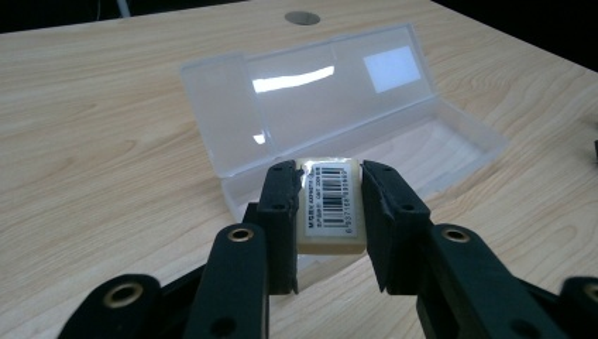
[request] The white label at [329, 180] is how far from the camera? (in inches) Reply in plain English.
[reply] Depth: 4.1 inches.
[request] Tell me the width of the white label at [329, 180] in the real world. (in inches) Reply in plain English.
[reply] I'd say 0.6 inches.
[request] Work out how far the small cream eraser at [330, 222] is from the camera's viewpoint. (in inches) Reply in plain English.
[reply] About 3.7 inches from the camera.
